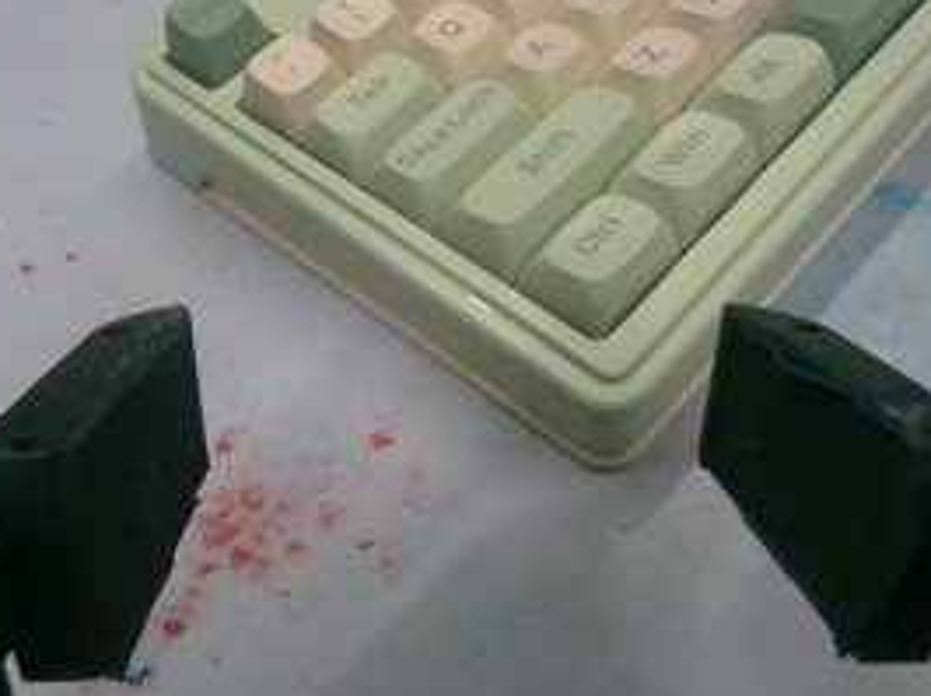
1. Is the Ctrl key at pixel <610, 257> too wide for the robot's fingers, which open to 0.01 m? Answer yes or no.
Yes
2. left or right: which way must the Ctrl key shift to be centred horizontally in the frame?
Left
3. Looking through the camera, how would the keyboard at pixel <558, 166> have to move, left/right, up/down and forward/back, to end up at the Ctrl key at pixel <610, 257>? (Unit: m)
Right: 0.006 m, down: 0.018 m and back: 0.010 m
